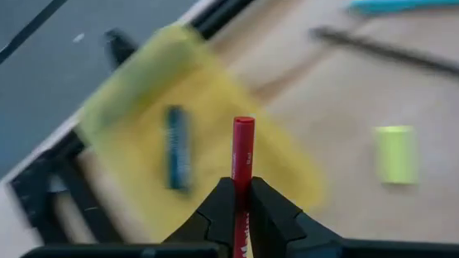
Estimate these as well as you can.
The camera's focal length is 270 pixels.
Suppose wrapping paper unrolled sideways across the frame reached the yellow eraser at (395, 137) first and the red crayon second. Which edge, left or right, did it start at?
=> right
Does dragging the yellow eraser rightward take it away from the middle of the image?
=> yes
